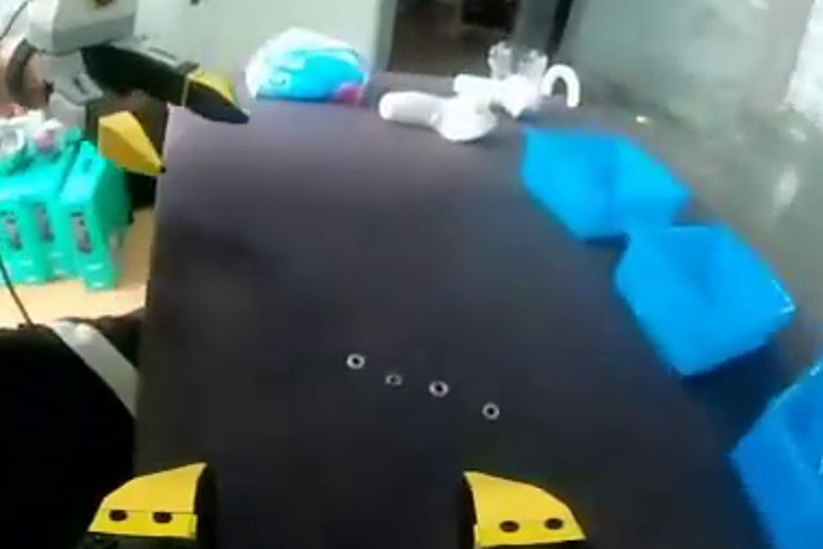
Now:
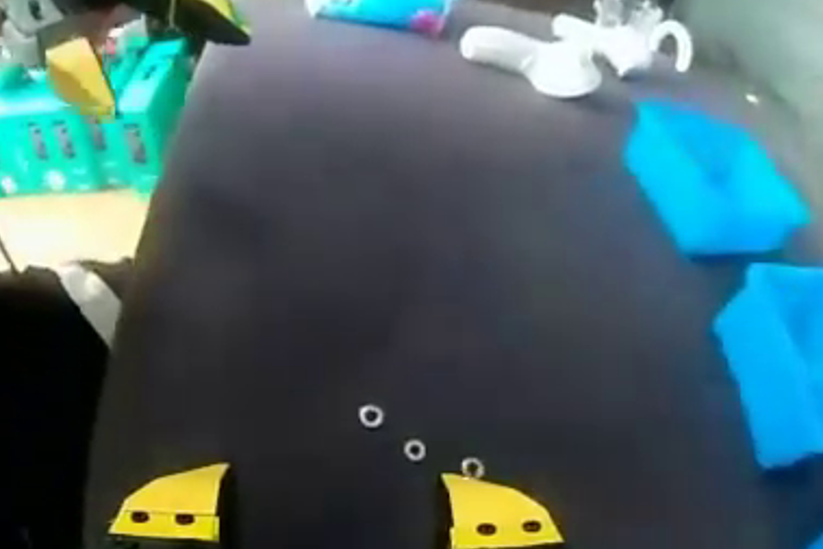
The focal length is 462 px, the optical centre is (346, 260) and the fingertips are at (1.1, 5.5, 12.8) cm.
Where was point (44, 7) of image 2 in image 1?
[85, 83]
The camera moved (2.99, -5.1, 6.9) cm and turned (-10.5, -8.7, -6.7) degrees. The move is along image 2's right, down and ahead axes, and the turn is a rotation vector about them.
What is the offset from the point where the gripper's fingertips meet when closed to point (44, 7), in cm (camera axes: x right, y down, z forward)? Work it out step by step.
In image 1: (85, 83)
Lens distortion: too large to triangulate
Depth: about 16.7 cm
Right of the camera: about -15.1 cm
Down from the camera: about -12.6 cm
Offset = (right, down, depth) - fingertips = (-15.1, -12.6, 16.7) - (1.1, 5.5, 12.8) = (-16.2, -18.1, 3.9) cm
Is that point where the fingertips would close? no
